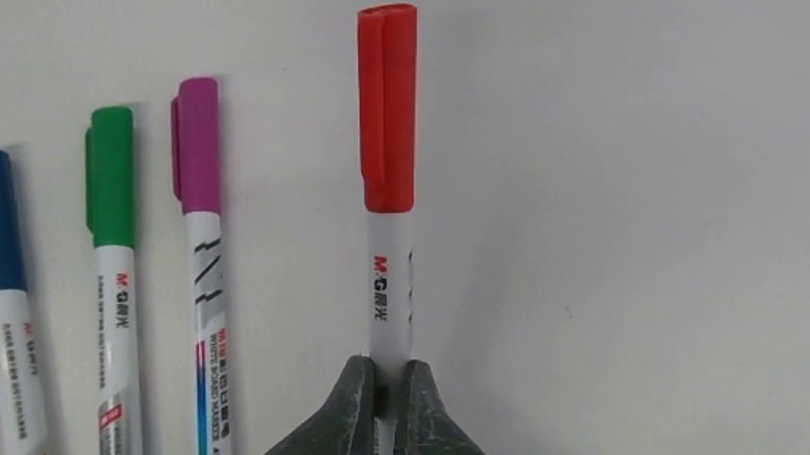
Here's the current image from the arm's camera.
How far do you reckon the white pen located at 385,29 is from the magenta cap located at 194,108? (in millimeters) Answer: 90
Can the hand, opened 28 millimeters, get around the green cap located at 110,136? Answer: Yes
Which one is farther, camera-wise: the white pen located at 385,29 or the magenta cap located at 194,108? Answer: magenta cap
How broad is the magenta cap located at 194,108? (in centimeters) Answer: 1.4
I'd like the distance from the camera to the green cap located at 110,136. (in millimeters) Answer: 178
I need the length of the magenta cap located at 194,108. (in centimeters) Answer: 4.1
